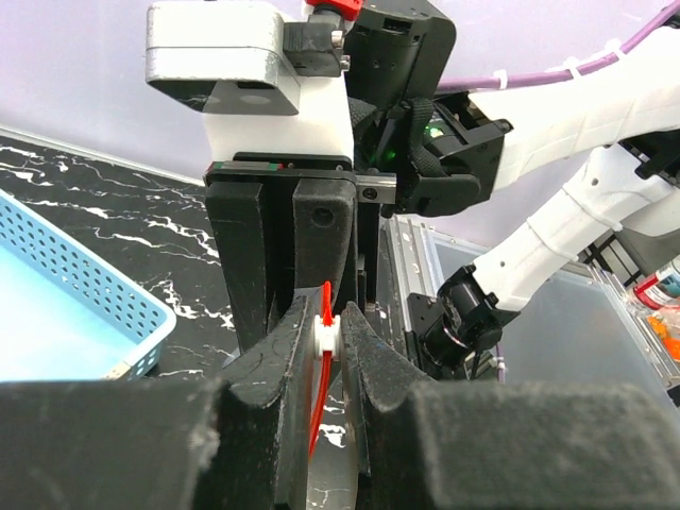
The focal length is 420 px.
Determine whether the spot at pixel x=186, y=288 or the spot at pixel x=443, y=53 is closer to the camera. spot at pixel x=443, y=53
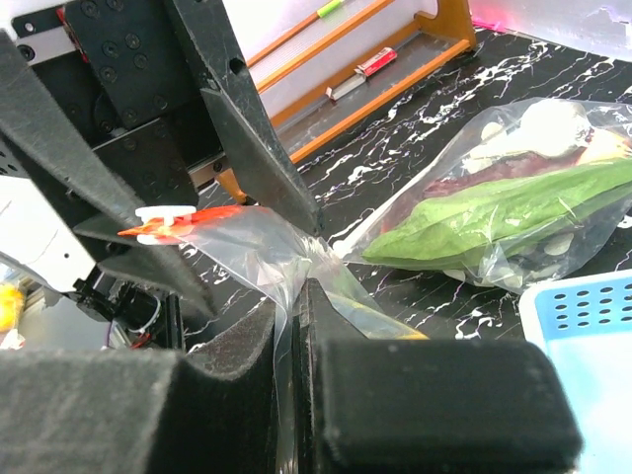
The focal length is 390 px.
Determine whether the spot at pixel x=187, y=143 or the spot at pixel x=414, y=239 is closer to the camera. spot at pixel x=187, y=143
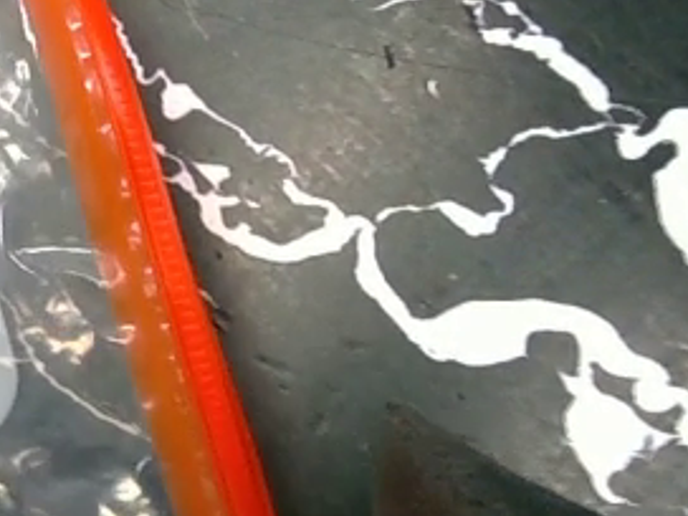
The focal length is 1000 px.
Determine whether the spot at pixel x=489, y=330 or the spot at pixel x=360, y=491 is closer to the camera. spot at pixel x=360, y=491
